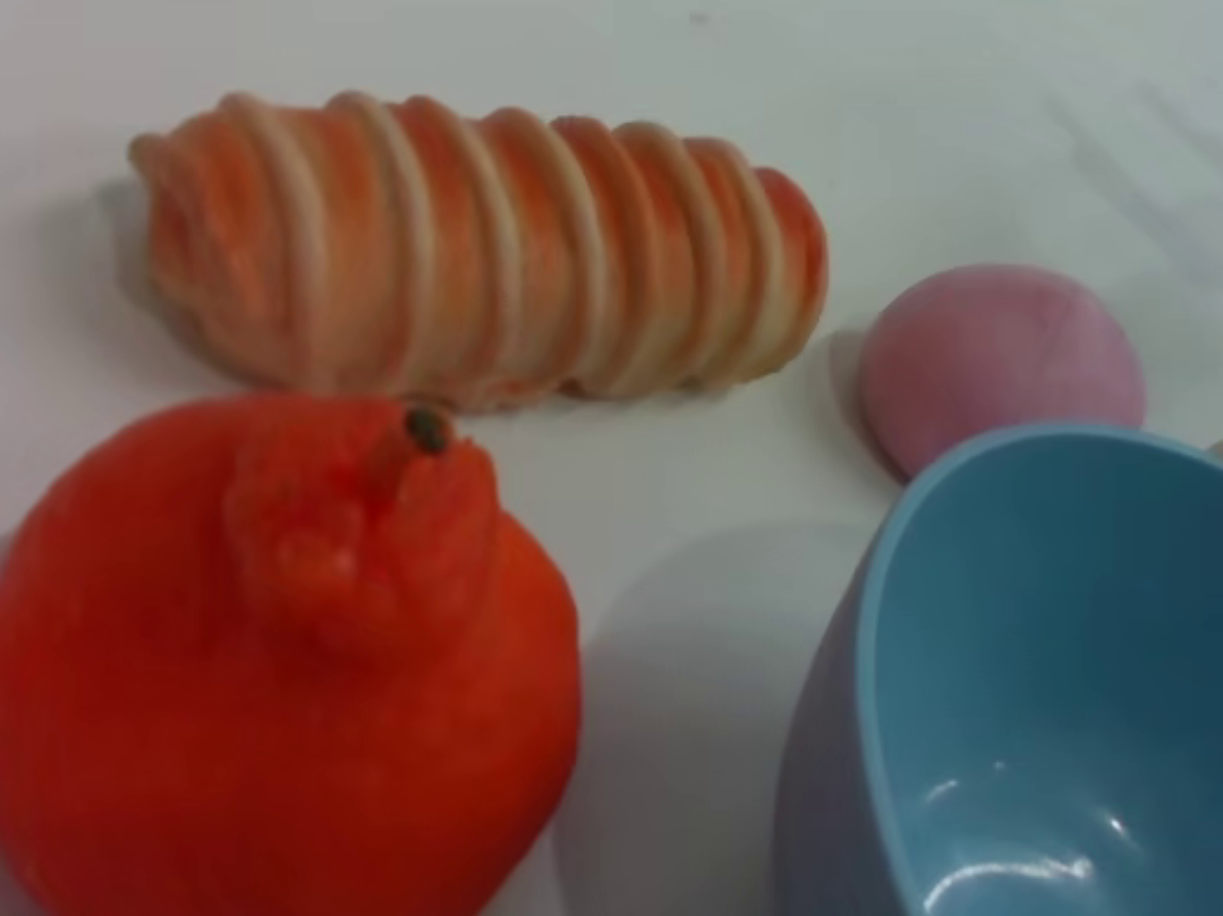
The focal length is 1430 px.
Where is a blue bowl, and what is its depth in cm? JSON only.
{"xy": [1122, 707], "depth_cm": 26.6}
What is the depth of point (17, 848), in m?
0.18
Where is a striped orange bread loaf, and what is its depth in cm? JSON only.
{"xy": [362, 244], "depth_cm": 25.4}
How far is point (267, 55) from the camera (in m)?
0.33
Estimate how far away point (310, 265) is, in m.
0.25
